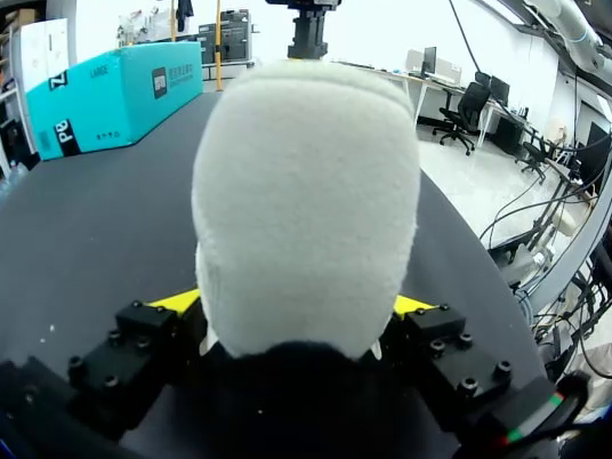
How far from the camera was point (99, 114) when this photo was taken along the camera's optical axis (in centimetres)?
23.2

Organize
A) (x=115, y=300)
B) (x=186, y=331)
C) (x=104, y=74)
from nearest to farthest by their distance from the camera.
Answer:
(x=186, y=331) < (x=115, y=300) < (x=104, y=74)

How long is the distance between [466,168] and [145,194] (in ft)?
9.211

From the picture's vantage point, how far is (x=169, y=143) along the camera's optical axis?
0.947 ft

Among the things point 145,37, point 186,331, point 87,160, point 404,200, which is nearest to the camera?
point 404,200

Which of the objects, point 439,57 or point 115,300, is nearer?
point 115,300

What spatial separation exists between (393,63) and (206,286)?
3481 millimetres

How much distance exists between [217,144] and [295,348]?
6.1cm

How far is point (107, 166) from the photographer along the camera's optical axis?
236 millimetres

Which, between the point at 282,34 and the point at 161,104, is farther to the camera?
the point at 282,34

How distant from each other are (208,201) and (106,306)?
5.20 inches

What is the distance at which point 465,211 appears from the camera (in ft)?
5.063

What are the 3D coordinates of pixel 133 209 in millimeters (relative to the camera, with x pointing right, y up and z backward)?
(-158, 15, -179)

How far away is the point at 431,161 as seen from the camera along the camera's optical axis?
2.115 meters

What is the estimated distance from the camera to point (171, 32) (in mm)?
1536

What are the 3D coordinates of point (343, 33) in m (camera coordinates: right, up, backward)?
(0.513, 2.373, -2.205)

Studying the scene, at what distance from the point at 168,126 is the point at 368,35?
122.27 inches

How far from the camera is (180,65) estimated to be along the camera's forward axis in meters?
0.387

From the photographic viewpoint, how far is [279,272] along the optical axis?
0.185 ft

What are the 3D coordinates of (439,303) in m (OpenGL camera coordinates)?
(0.090, -0.051, -0.139)

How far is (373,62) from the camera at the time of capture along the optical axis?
8.130 feet

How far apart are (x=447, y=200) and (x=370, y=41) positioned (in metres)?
3.165
